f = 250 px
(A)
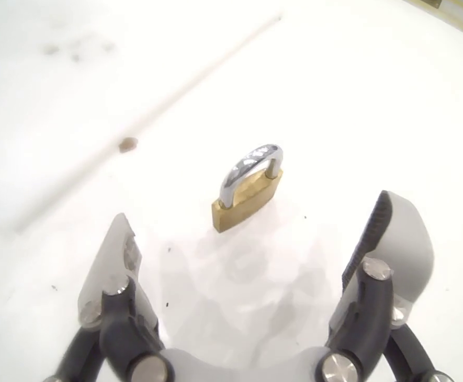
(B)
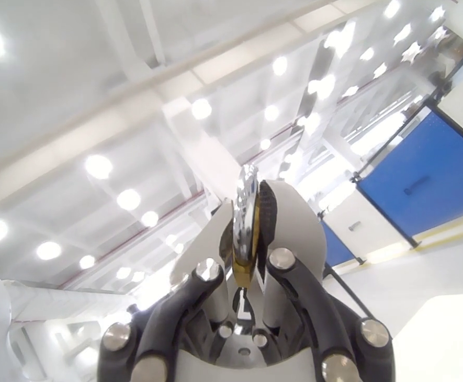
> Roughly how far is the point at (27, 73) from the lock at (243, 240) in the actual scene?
Straight line: 316.1 centimetres.
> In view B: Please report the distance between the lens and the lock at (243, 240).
Roughly 11.5 centimetres.
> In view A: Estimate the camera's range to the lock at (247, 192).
Somewhere near 15.2 centimetres.
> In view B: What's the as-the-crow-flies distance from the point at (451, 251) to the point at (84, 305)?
Straight line: 618.7 centimetres.
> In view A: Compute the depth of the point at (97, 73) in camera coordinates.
The point at (97, 73) sits about 21.6 centimetres away.
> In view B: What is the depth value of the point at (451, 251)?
The camera is 212.3 centimetres from the point at (451, 251).
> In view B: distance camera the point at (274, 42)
It's 351.5 centimetres away.
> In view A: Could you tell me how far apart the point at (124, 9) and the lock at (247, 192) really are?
About 23.4 centimetres apart.
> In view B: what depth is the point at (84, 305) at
It's about 514.6 centimetres away.
